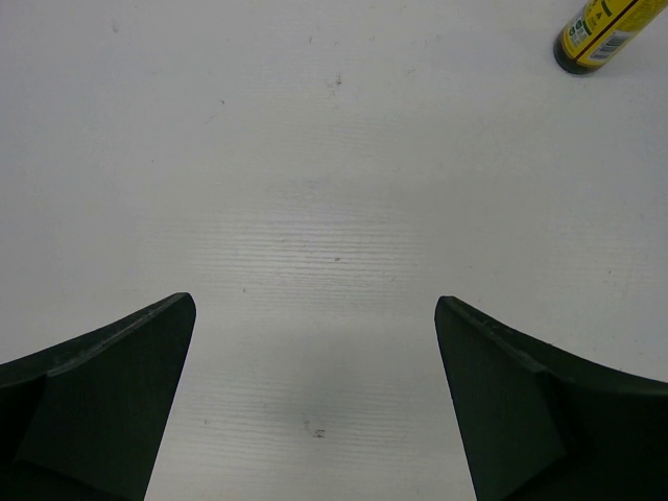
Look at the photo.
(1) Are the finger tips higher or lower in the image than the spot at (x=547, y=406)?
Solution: higher
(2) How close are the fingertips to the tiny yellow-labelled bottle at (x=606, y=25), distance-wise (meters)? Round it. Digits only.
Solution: 0.30
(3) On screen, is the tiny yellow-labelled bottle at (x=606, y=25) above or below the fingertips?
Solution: above
